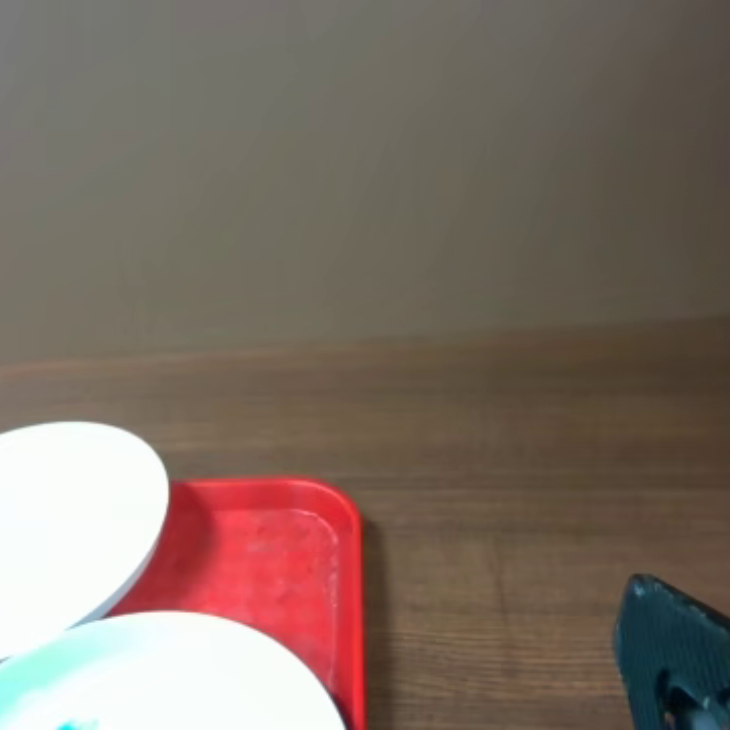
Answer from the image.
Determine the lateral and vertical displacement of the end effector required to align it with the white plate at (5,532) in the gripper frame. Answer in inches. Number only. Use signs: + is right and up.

-7.2, -7.5

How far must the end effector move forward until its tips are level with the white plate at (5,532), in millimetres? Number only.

249

